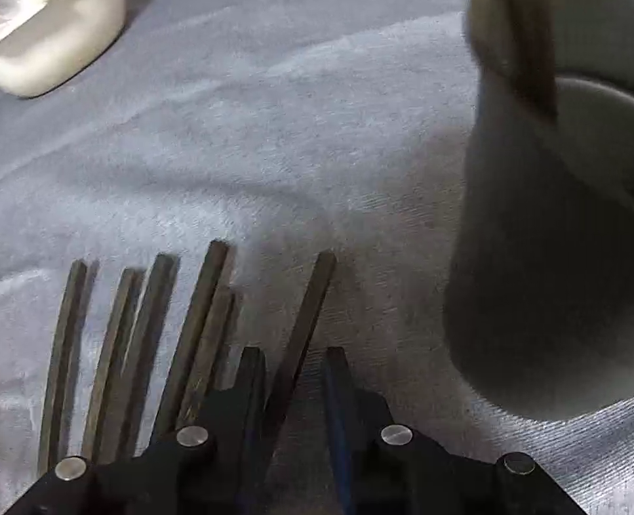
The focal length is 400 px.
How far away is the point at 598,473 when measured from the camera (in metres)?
0.091

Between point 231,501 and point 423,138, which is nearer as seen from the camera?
point 231,501

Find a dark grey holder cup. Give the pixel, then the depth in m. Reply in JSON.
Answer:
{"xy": [610, 217], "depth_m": 0.035}

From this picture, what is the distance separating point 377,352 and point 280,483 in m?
0.053

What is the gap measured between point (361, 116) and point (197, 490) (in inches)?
6.68

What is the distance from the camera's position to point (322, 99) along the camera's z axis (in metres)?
0.197

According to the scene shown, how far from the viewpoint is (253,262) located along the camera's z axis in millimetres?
155

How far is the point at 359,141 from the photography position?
0.177 m

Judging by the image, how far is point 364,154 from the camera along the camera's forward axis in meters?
0.172

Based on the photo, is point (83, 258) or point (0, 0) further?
point (0, 0)

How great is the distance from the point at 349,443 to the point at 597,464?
8.8 centimetres

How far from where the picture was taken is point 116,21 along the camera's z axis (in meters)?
0.298

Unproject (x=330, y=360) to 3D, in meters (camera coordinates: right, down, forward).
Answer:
(0.004, 0.030, 0.115)

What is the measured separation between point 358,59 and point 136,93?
0.152 metres

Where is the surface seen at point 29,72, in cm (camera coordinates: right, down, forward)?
(-25.1, -16.5, 26.2)

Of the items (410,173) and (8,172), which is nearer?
(410,173)

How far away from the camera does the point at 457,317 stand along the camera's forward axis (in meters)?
0.108

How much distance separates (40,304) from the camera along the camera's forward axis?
0.167 metres
